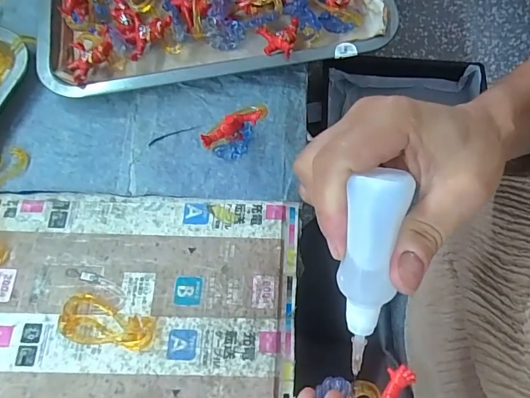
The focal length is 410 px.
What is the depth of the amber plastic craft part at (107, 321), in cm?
29.1
